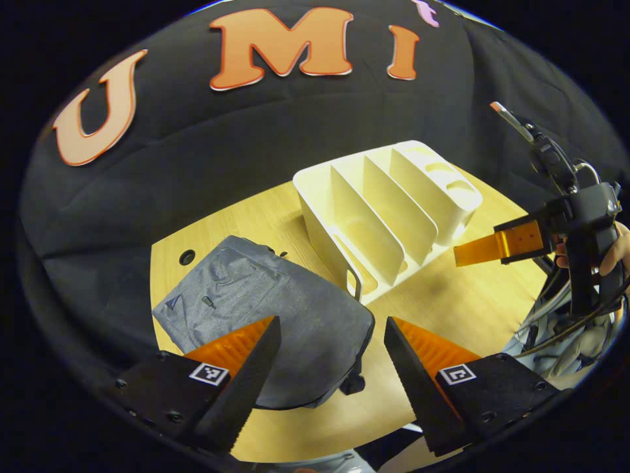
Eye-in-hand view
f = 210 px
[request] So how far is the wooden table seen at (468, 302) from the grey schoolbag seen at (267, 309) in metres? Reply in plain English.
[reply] Roughly 0.411 metres in a straight line.
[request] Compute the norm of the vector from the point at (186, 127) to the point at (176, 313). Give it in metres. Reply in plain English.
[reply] Best guess: 0.437 metres.
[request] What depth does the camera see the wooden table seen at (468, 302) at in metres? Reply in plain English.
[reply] Its depth is about 0.337 metres.
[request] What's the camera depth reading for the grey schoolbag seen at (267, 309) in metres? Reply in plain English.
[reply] It's roughly 0.353 metres from the lens.
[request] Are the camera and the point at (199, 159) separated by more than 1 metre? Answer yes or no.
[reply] no
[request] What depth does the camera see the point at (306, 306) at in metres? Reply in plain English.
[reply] I'd estimate 0.343 metres.
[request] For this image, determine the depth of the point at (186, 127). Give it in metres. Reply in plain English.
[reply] The point at (186, 127) sits about 0.345 metres away.
